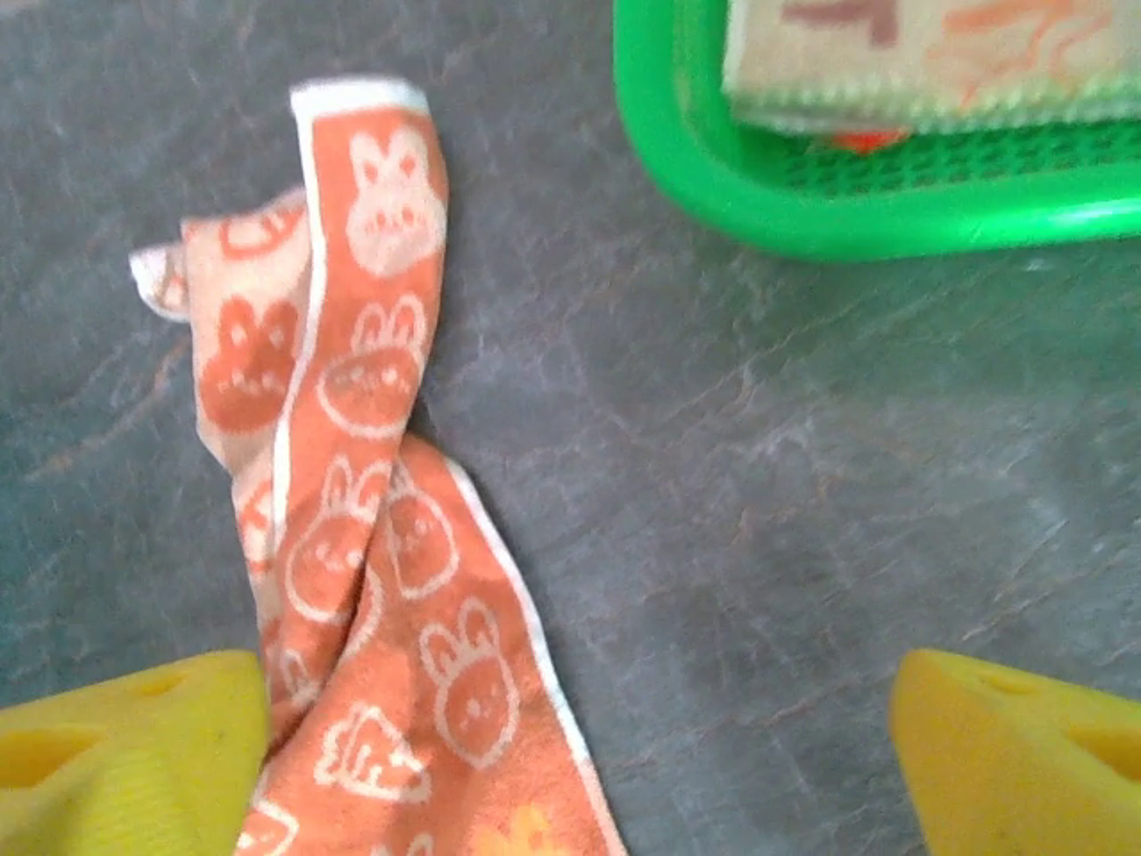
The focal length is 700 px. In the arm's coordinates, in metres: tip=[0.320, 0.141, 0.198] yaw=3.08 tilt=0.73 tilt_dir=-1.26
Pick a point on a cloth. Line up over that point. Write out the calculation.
Cloth: at (425, 732)
Where the gripper would land: (730, 611)
Gap right in the image ~ -0.119 m
Gap up in the image ~ -0.047 m
Image right, in the arm's axes = (cos(yaw), sin(yaw)) = (cos(3.08), sin(3.08)) = (-0.998, 0.062)
Image up, in the arm's axes = (-sin(yaw), cos(yaw)) = (-0.062, -0.998)
Move = gap right * image right + gap up * image up = -0.119 * (-0.998, 0.062) + (-0.047) * (-0.062, -0.998) = (0.122, 0.040) m
Goal = tip + move = (0.320, 0.141) + (0.122, 0.040) = (0.442, 0.181) m
Distance to move = sqrt(0.122**2 + 0.040**2) = 0.128 m
Lined up before moving (within 0.02 m)? 0.128 >= 0.02, so no
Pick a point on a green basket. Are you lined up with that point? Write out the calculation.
Green basket: at (1056, 182)
Where the gripper would land: (730, 611)
Gap right in the image ~ 0.093 m
Gap up in the image ~ 0.105 m
Image right, in the arm's axes = (cos(yaw), sin(yaw)) = (cos(3.08), sin(3.08)) = (-0.998, 0.062)
Image up, in the arm's axes = (-sin(yaw), cos(yaw)) = (-0.062, -0.998)
Move = gap right * image right + gap up * image up = 0.093 * (-0.998, 0.062) + 0.105 * (-0.062, -0.998) = (-0.099, -0.099) m
Goal = tip + move = (0.320, 0.141) + (-0.099, -0.099) = (0.221, 0.042) m
Distance to move = sqrt((-0.099)**2 + (-0.099)**2) = 0.140 m
Lined up (within 0.02 m)? 0.140 >= 0.02, so no
